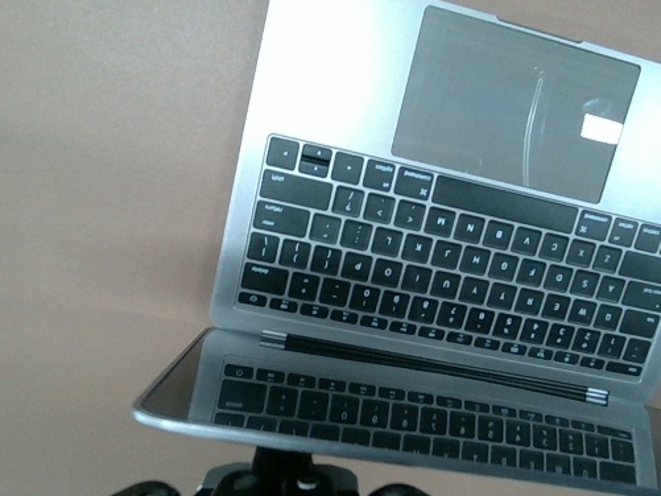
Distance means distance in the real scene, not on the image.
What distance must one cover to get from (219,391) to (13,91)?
20.9 cm

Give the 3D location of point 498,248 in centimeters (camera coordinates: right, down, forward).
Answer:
(10.2, 0.0, 31.4)

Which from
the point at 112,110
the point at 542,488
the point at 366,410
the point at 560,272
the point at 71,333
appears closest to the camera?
the point at 366,410

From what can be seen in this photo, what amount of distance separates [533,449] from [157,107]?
9.95 inches

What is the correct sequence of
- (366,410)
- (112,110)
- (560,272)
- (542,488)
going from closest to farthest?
(366,410)
(112,110)
(560,272)
(542,488)

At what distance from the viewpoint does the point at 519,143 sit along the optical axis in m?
0.303

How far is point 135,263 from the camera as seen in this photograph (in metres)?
0.298

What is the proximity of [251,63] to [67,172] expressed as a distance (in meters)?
0.120

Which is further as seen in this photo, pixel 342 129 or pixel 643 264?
pixel 643 264

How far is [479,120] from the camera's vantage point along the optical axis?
298 millimetres

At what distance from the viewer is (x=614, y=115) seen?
0.307m

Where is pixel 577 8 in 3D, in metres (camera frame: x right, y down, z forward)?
(0.143, -0.139, 0.298)

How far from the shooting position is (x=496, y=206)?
12.16 inches

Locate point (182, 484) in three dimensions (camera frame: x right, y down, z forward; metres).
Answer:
(-0.096, 0.154, 0.327)

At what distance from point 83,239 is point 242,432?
19.3cm

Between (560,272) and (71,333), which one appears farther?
(560,272)

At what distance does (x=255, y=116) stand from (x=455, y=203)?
0.127 metres

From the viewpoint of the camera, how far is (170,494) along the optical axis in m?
0.111

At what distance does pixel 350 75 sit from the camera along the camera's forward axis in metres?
0.285

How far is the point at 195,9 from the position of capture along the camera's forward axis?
0.905 feet

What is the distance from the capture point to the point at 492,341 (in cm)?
32.6

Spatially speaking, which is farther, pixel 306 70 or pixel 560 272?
pixel 560 272
